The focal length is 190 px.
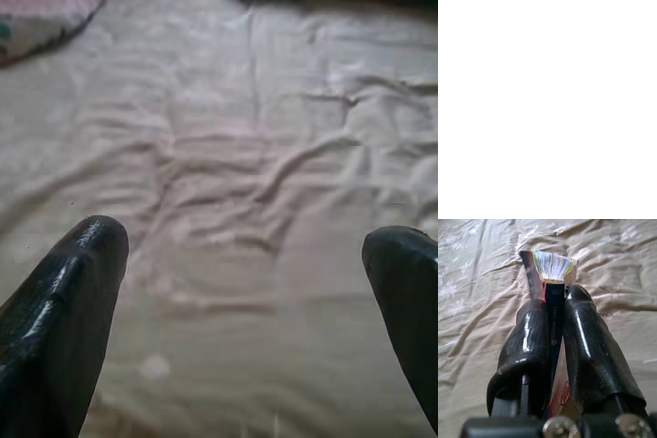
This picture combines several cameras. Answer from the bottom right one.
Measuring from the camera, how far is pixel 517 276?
0.503 meters

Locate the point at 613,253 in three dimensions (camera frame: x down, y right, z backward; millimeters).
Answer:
(-181, 159, -434)

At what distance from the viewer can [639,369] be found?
0.898 ft

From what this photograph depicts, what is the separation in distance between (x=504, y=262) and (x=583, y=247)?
0.238 m

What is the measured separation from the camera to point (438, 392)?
1.255 feet

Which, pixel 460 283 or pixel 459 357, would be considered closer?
pixel 459 357

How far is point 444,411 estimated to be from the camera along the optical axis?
1.162ft

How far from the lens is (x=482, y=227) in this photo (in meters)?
0.738

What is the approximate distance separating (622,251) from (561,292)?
41.8cm

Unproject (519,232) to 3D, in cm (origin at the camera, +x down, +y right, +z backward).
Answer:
(-33.0, -9.5, -62.3)

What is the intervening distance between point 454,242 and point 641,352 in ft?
2.664

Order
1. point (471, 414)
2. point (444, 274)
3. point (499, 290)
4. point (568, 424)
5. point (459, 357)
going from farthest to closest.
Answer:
point (444, 274)
point (499, 290)
point (459, 357)
point (471, 414)
point (568, 424)

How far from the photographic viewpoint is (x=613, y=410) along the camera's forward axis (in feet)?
0.220

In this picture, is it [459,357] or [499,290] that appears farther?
[499,290]

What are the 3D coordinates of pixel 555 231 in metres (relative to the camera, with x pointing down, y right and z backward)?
(-0.299, 0.024, -0.558)

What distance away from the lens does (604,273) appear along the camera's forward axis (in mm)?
406

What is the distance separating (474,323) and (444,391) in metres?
0.164

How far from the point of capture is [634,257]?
0.411m

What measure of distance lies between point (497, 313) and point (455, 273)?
0.294m

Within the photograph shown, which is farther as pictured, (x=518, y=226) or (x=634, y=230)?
(x=518, y=226)

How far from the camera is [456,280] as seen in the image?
592mm

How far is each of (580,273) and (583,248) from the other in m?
0.097

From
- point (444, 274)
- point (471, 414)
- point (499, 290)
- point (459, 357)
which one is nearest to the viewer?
point (471, 414)
